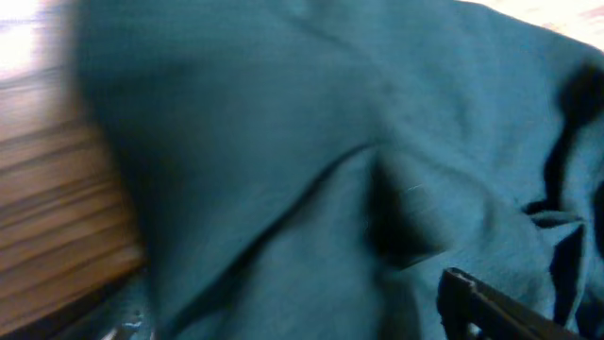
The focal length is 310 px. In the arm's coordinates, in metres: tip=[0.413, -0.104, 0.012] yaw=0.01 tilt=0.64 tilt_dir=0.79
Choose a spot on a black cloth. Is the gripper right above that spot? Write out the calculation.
Black cloth: at (355, 138)
Where the gripper would land: (291, 273)
Gap right in the image ≈ 0.031 m
Gap up in the image ≈ 0.047 m
Image right, in the arm's axes = (cos(yaw), sin(yaw)) = (cos(0.01), sin(0.01)) = (1.000, 0.010)
Image up, in the arm's axes = (-sin(yaw), cos(yaw)) = (-0.010, 1.000)
Move = gap right * image right + gap up * image up = 0.031 * (1.000, 0.010) + 0.047 * (-0.010, 1.000) = (0.031, 0.047) m
Target = tip + move = (0.413, -0.104) + (0.031, 0.047) = (0.444, -0.057) m
Length of the move = sqrt(0.031^2 + 0.047^2) = 0.056 m
Lined up (within 0.02 m)? 0.056 >= 0.02, so no
